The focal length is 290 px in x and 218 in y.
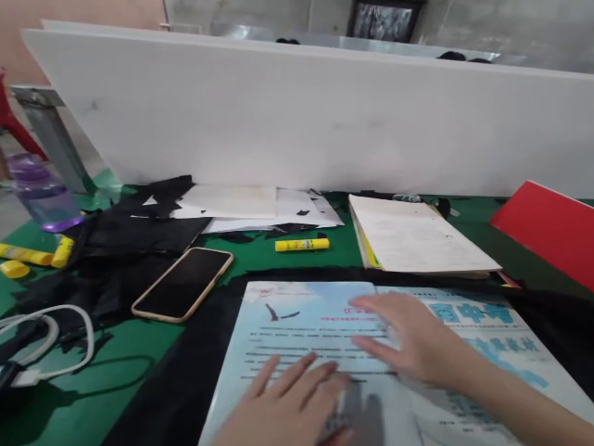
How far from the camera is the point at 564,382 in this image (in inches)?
12.98

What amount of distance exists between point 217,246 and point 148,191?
1.023 ft

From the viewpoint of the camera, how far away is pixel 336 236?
593mm

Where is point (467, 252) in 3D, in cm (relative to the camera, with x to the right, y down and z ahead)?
(31.8, 7.2, 53.1)

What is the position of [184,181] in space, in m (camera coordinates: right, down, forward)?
(-0.280, -0.137, 0.730)

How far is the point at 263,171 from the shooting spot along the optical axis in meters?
0.713

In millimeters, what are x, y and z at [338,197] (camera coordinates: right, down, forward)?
(111, -90, 771)

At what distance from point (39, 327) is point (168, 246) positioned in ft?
0.672

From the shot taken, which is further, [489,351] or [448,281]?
[448,281]

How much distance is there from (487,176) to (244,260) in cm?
72.6

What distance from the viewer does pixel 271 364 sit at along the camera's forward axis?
0.975ft

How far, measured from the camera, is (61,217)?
54.5 centimetres

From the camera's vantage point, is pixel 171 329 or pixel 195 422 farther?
pixel 171 329

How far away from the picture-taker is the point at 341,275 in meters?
0.461

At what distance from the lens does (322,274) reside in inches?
18.16

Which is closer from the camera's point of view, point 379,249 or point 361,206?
point 379,249

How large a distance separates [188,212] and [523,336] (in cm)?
62.9

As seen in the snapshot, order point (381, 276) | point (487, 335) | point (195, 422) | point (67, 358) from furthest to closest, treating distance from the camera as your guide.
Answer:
point (381, 276)
point (487, 335)
point (67, 358)
point (195, 422)

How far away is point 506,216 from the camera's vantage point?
2.123 ft

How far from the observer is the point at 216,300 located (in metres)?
0.422

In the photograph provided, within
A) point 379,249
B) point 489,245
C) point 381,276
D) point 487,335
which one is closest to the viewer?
point 487,335

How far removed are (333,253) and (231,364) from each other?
281mm

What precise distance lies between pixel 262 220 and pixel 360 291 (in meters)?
0.280
